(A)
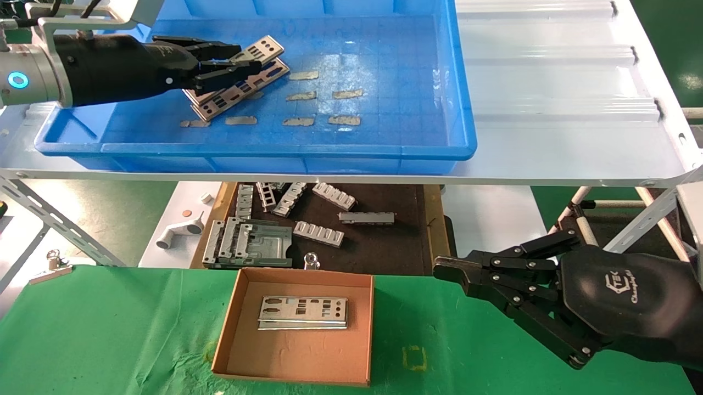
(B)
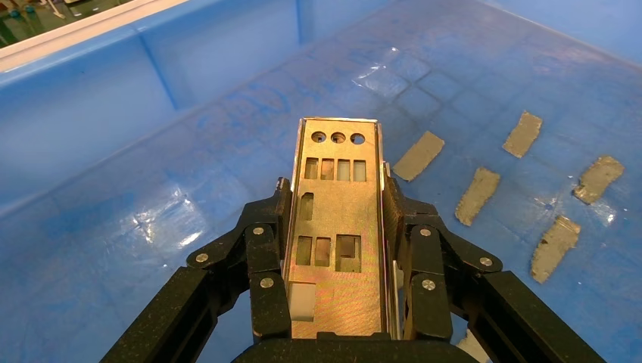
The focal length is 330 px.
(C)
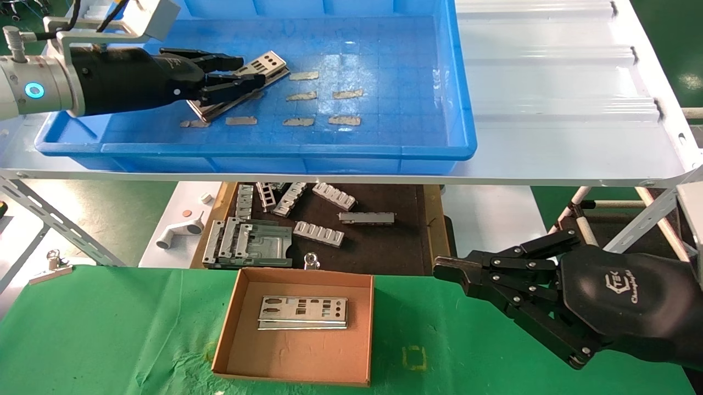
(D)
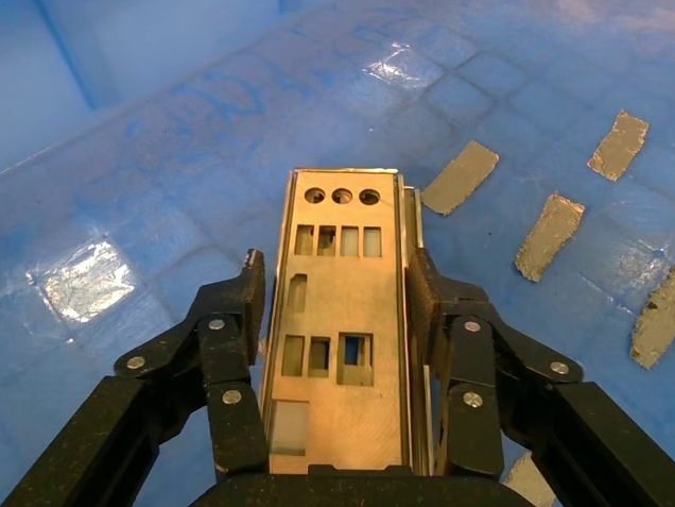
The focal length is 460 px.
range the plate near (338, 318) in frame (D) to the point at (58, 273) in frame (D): 119 millimeters
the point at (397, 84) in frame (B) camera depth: 274 millimeters
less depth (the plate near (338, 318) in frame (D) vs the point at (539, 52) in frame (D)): the plate near (338, 318) in frame (D)
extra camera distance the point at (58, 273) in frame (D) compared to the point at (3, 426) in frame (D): 33 millimeters
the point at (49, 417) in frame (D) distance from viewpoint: 152 millimeters
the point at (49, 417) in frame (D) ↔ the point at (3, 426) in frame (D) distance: 15 millimeters
